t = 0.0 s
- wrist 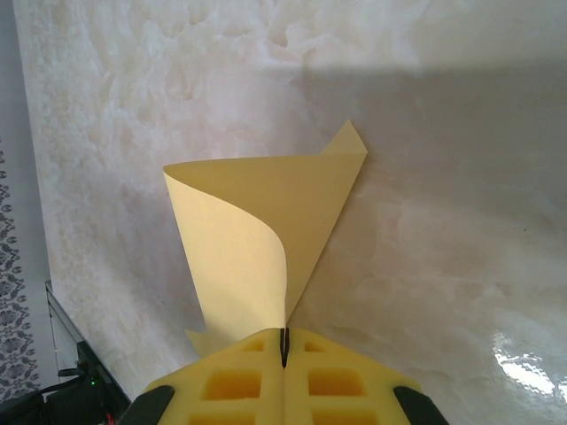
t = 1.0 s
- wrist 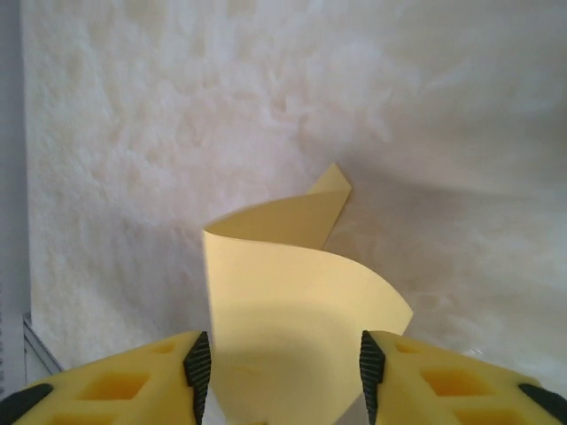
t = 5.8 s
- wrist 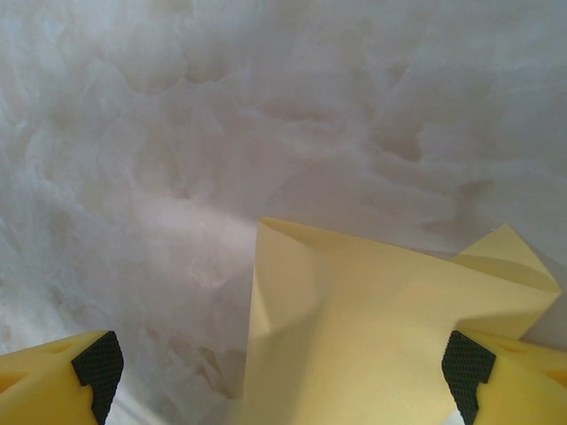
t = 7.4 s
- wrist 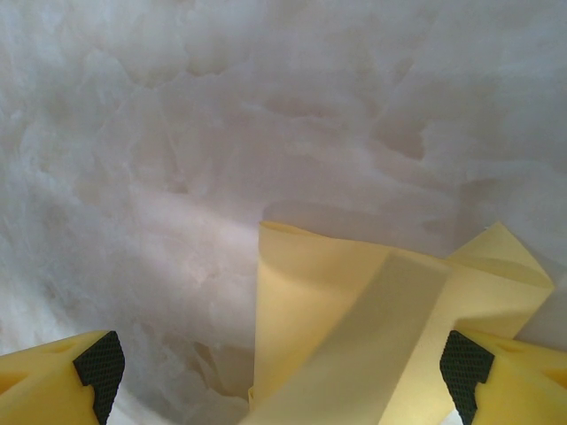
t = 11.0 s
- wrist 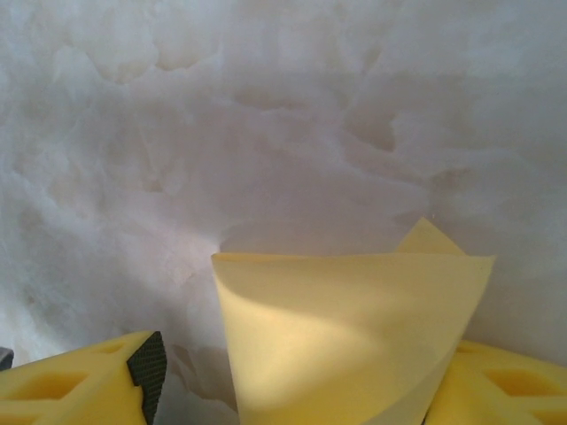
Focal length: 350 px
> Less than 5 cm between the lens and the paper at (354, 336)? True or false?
false
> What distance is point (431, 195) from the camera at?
About 8.3 cm from the camera.
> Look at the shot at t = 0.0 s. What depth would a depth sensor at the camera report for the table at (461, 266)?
Around 12.4 cm.
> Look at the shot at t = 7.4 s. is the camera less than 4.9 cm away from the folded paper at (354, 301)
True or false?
false
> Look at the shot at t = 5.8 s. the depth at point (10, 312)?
27.1 cm or so.
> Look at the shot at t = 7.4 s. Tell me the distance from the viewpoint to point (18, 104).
It's about 19.7 cm away.
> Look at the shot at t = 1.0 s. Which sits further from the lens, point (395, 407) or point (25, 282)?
Point (25, 282) is the more distant one.
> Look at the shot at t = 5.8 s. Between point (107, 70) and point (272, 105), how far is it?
It comes to 8.9 cm.
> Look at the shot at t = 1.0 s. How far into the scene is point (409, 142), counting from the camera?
Estimated at 16.2 cm.
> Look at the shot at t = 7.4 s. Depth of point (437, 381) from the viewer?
The camera is 9.4 cm from point (437, 381).
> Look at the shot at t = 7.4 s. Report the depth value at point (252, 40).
Somewhere near 10.8 cm.
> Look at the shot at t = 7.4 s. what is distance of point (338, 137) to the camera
Around 9.9 cm.
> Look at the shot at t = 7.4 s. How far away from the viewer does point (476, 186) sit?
About 8.3 cm.
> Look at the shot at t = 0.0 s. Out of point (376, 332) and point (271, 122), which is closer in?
The nearer one is point (376, 332).
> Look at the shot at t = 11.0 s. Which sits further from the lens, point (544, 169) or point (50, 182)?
That would be point (50, 182).
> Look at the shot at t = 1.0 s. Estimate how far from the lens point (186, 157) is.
It's about 27.9 cm away.
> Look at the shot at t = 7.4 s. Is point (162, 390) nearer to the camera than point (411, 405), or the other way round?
Point (411, 405) is nearer.
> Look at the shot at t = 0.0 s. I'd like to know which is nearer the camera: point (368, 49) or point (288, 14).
Point (368, 49) is in front.
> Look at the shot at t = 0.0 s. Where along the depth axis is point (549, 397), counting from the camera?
The camera is 11.1 cm from point (549, 397).
